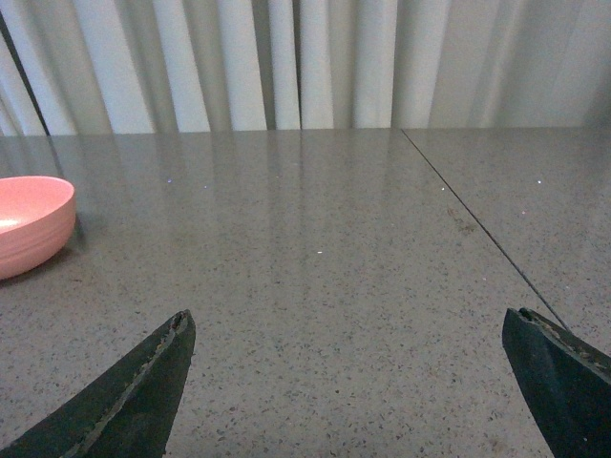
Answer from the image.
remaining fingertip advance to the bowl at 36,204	27 cm
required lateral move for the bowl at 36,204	left
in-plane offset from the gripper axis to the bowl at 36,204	left by 28 cm, down by 10 cm
